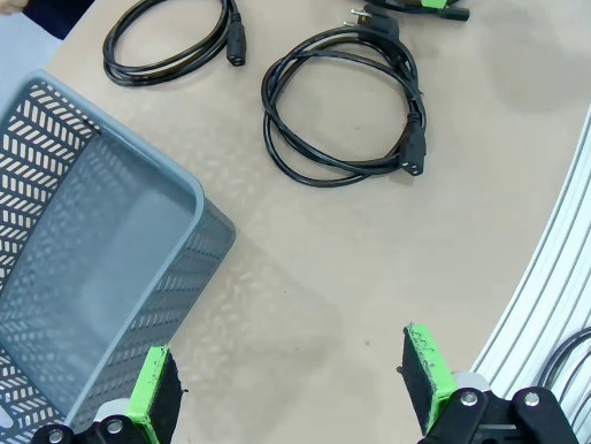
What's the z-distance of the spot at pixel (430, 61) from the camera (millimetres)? 388 mm
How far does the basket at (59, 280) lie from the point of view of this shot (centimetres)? 39.2 cm
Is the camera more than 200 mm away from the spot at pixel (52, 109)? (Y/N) Y
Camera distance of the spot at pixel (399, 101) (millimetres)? 385 mm
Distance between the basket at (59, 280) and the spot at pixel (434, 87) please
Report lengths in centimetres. 43.5 cm
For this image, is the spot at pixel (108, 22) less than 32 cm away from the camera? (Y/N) N
